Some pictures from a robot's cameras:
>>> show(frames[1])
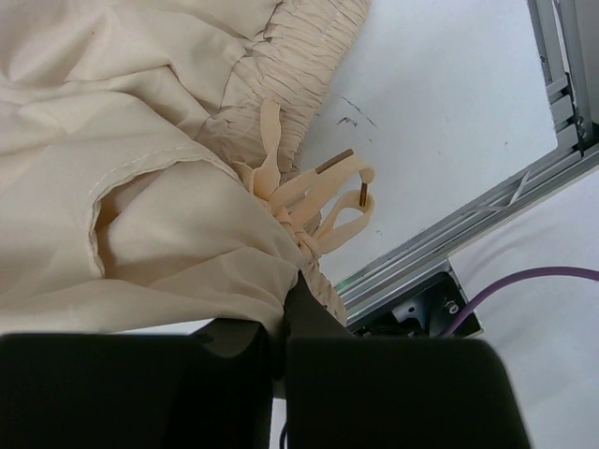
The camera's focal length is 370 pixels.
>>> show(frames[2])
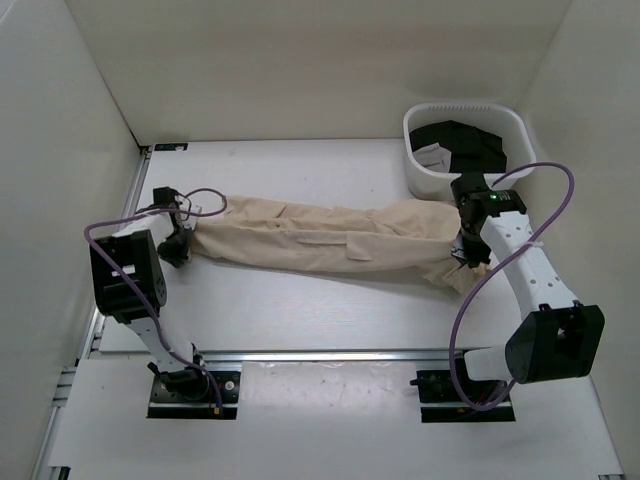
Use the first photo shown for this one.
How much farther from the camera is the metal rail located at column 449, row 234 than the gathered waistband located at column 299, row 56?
5.1 inches.
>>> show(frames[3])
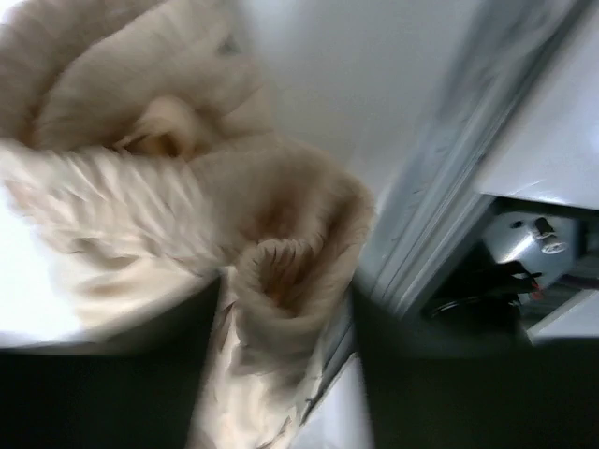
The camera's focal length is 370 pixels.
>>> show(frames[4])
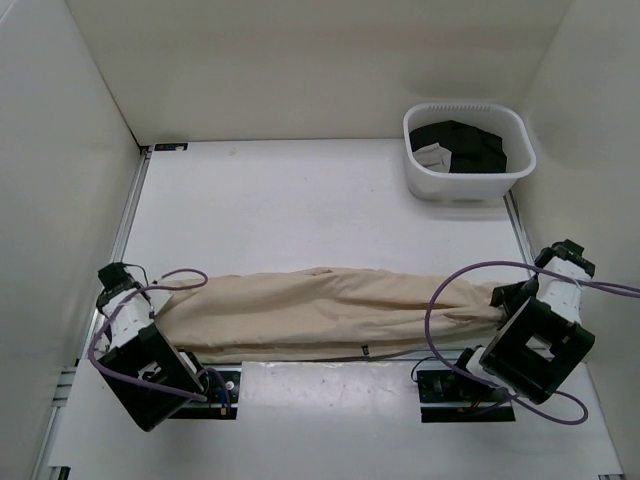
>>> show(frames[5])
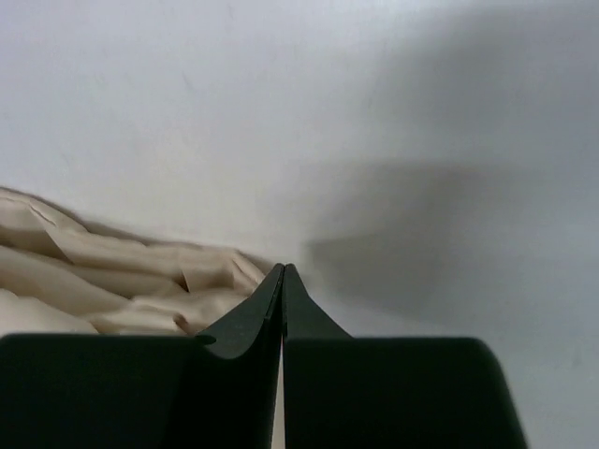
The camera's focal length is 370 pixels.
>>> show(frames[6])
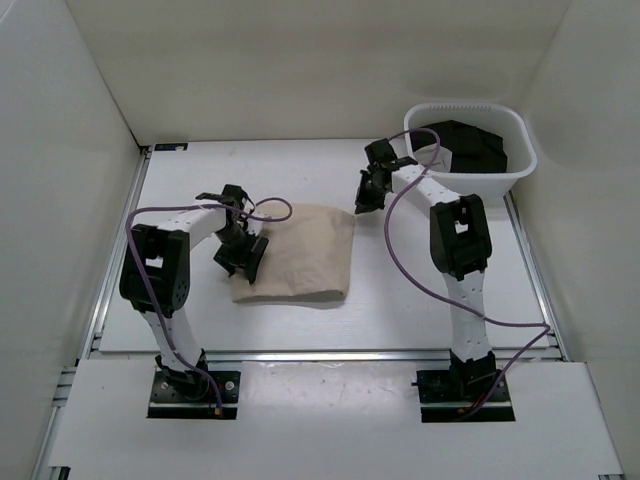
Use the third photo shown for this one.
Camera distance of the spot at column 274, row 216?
5.7 inches.
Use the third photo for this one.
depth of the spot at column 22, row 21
4.8 inches.
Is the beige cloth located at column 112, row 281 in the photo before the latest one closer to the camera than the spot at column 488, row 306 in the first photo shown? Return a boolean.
True
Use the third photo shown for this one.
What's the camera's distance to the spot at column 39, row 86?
5.2 inches.
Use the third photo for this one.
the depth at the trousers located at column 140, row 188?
5.5 inches.
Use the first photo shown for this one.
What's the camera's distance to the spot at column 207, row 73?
7.8 inches.
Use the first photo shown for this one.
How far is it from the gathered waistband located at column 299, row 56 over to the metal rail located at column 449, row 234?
8.5 inches.
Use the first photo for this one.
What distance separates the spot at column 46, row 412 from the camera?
1.2 inches.
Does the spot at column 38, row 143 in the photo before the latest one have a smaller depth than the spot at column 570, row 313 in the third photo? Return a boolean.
True
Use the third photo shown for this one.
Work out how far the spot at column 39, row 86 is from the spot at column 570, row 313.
13.6 inches.
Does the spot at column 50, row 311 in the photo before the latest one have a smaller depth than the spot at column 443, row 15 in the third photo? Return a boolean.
False
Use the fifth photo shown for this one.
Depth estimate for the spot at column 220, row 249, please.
7.2 inches.
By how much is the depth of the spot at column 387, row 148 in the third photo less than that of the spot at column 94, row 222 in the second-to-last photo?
1.7 inches.
